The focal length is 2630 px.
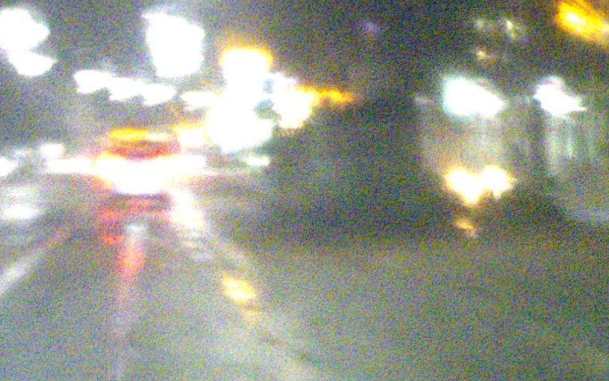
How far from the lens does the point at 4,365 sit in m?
18.3

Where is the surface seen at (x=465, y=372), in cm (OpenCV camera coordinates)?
(107, 120, 1747)

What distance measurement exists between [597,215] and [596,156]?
198 centimetres

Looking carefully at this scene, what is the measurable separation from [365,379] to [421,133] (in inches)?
1935

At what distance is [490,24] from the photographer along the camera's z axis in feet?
217

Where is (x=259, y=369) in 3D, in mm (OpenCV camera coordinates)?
(-308, 1211, 17935)

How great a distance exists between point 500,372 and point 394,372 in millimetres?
769

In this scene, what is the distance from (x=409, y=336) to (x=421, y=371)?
1996 mm

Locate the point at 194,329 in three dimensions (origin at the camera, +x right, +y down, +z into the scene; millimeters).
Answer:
(-905, 1135, 21580)

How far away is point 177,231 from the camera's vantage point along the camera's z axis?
74.6 metres

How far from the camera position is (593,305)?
2534 centimetres

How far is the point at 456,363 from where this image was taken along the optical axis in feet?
61.6

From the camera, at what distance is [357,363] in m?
18.3

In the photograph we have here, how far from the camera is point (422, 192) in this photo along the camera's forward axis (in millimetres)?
62572

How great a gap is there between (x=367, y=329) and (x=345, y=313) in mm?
1764

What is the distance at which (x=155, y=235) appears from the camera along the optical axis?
74610 millimetres

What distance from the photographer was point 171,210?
74.5 metres
